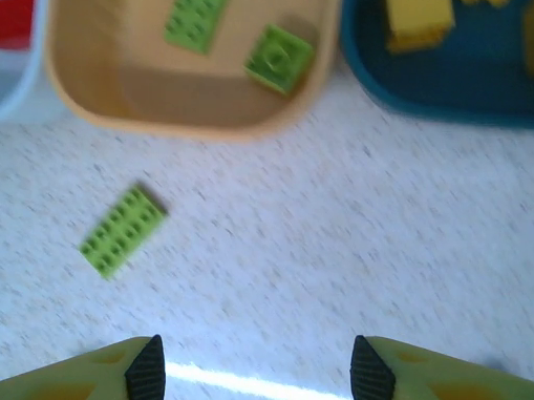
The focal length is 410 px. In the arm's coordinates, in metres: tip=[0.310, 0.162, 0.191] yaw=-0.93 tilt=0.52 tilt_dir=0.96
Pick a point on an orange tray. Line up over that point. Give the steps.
Orange tray: pixel (114, 86)
Going straight down, the gripper lands at: (305, 265)
Gap right in the image: about -0.130 m
Gap up in the image: about 0.125 m
Image right, in the arm's axes = (cos(yaw), sin(yaw)) = (cos(-0.93), sin(-0.93)) = (0.598, -0.802)
Image up, in the arm's axes = (-sin(yaw), cos(yaw)) = (0.802, 0.598)
Move = gap right * image right + gap up * image up = -0.130 * (0.598, -0.802) + 0.125 * (0.802, 0.598) = (0.023, 0.179) m
New position = tip + move = (0.310, 0.162) + (0.023, 0.179) = (0.333, 0.341) m
Distance to move = sqrt(0.023^2 + 0.179^2) = 0.180 m
Lined up before moving (within 0.02 m)? 0.180 >= 0.02, so no
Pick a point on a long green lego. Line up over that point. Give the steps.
Long green lego: pixel (122, 230)
Going straight down, the gripper lands at: (305, 265)
Gap right in the image: about -0.125 m
Gap up in the image: about 0.023 m
Image right, in the arm's axes = (cos(yaw), sin(yaw)) = (cos(-0.93), sin(-0.93)) = (0.598, -0.802)
Image up, in the arm's axes = (-sin(yaw), cos(yaw)) = (0.802, 0.598)
Move = gap right * image right + gap up * image up = -0.125 * (0.598, -0.802) + 0.023 * (0.802, 0.598) = (-0.056, 0.114) m
New position = tip + move = (0.310, 0.162) + (-0.056, 0.114) = (0.254, 0.276) m
Distance to move = sqrt((-0.056)^2 + 0.114^2) = 0.127 m
Lined up before moving (within 0.02 m)? 0.127 >= 0.02, so no
